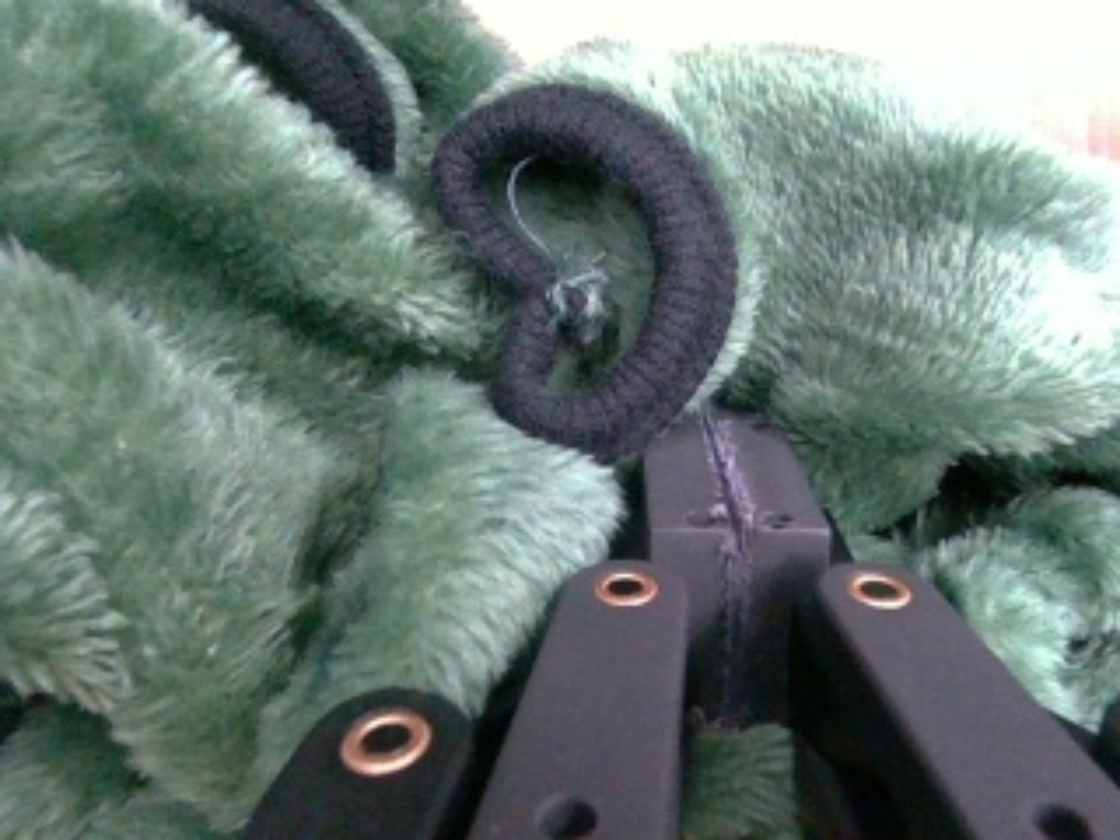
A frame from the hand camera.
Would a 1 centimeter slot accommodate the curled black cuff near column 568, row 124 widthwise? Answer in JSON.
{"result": false}
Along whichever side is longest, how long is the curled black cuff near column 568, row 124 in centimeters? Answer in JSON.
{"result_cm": 4.3}
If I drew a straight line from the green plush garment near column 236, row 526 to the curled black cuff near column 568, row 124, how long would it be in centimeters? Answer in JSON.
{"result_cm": 5.9}
